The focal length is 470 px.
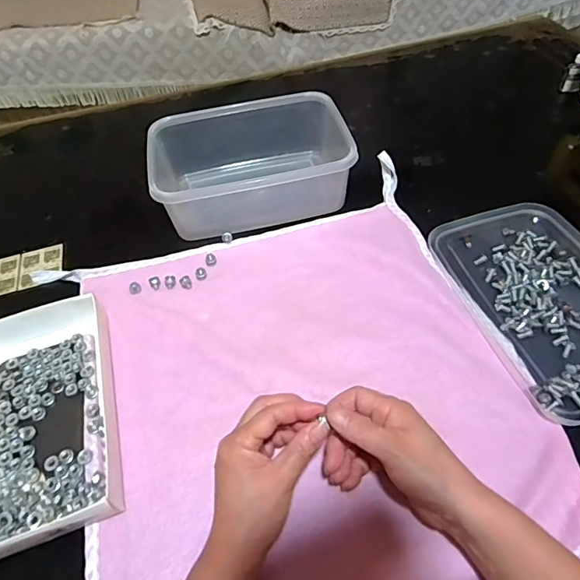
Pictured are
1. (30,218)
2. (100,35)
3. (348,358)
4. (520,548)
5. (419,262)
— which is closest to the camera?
(520,548)

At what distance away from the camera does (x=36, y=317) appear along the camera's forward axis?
0.497m

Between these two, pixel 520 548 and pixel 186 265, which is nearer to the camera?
pixel 520 548

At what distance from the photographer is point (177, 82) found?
3.920ft

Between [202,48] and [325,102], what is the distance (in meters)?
0.728

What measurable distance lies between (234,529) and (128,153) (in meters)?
0.536

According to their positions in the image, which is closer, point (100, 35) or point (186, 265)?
point (186, 265)

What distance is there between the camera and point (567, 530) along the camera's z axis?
0.375 metres

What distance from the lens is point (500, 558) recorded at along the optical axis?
1.083 ft

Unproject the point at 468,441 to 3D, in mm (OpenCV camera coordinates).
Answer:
(151, 126, 422)

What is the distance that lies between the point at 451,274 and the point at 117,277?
374 mm

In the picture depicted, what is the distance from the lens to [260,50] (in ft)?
3.849

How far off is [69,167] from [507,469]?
25.88 inches

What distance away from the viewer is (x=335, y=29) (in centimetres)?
122.6

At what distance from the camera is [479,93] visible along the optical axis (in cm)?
74.0

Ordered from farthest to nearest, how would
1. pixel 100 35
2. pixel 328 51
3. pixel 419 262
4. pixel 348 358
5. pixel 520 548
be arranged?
pixel 328 51, pixel 100 35, pixel 419 262, pixel 348 358, pixel 520 548

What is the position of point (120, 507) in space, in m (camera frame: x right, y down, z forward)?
(-0.136, 0.171, 0.401)

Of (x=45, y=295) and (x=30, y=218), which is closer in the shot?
(x=45, y=295)

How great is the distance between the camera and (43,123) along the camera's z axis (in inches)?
29.63

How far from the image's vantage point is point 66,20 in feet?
3.563

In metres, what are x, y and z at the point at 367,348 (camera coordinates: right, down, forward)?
(0.074, 0.054, 0.468)

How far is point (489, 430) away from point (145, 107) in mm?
687

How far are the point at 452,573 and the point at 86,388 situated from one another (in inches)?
13.62
